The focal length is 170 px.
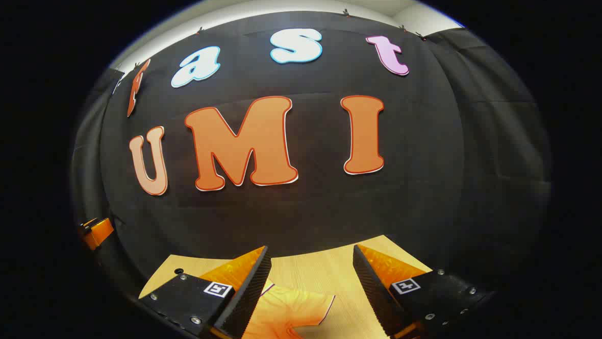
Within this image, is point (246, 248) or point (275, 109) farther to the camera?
point (246, 248)

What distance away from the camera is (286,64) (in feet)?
1.496

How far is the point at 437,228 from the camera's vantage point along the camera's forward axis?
61.5 centimetres

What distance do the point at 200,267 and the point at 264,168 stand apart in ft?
1.932

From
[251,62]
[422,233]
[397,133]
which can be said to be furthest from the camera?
[422,233]

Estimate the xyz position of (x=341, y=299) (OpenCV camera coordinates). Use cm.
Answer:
(11.3, 43.1, 32.1)

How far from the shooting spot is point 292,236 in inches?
22.37

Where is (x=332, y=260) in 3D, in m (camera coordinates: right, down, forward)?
(0.120, 0.402, 0.539)

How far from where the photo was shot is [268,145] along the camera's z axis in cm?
48.5

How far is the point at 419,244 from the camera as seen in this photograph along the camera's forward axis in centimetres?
63.2

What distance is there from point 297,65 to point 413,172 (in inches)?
25.55

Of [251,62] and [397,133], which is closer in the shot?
[251,62]

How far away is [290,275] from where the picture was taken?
47.2 cm

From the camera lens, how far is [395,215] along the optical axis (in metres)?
0.600

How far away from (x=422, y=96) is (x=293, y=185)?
28.46 inches

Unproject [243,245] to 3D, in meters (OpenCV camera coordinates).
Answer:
(-0.233, 0.337, 0.557)

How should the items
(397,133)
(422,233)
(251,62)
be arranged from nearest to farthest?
(251,62) → (397,133) → (422,233)

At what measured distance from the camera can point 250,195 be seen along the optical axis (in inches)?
20.23

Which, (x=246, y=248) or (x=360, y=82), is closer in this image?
(x=360, y=82)

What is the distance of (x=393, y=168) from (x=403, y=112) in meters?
0.265

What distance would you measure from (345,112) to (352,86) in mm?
124

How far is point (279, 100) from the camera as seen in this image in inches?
18.51

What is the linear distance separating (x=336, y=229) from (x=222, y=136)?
0.558 meters
